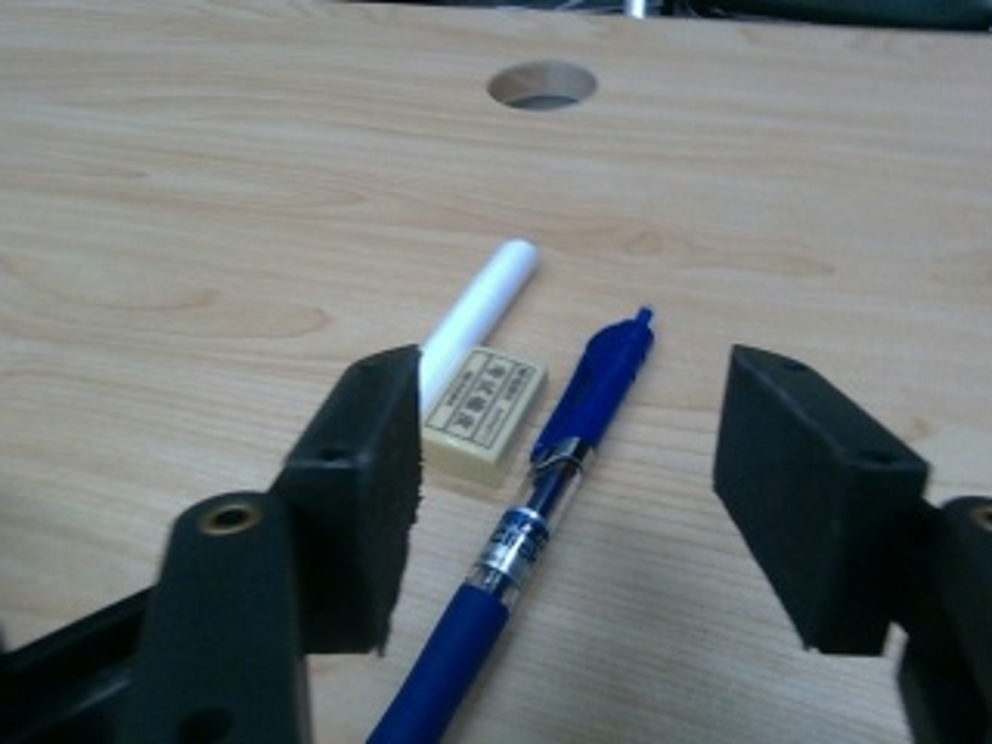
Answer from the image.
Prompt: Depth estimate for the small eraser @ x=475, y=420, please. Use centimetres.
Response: 16.1 centimetres

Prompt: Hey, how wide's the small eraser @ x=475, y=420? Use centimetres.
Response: 2.2 centimetres

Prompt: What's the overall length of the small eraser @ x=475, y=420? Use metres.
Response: 0.033 metres

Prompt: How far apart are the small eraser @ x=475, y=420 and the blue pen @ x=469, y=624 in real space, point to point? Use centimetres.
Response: 4.8 centimetres

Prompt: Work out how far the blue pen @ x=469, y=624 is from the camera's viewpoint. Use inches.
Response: 5.1 inches

